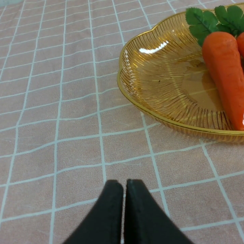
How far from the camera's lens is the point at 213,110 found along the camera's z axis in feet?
1.05

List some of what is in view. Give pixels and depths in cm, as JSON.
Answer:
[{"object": "amber plate", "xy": [142, 67], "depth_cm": 38.0}]

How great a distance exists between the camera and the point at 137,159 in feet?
0.95

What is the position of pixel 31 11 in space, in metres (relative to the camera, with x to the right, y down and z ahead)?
(-0.188, -0.230, 0.641)

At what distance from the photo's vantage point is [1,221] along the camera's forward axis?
26.4 cm

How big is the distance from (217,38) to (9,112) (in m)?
0.26

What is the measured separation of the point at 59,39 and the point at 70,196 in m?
0.32

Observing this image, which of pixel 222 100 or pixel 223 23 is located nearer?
pixel 222 100

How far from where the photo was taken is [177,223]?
0.24m

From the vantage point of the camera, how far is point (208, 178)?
0.26 m

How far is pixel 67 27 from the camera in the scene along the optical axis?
1.795ft

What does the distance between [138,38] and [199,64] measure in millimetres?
83

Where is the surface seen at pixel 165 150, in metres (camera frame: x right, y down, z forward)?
(0.042, 0.028, 0.291)

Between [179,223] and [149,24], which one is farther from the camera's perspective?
[149,24]

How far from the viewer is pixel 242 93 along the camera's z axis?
294mm

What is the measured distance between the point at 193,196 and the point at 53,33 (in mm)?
402

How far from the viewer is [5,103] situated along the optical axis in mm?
400
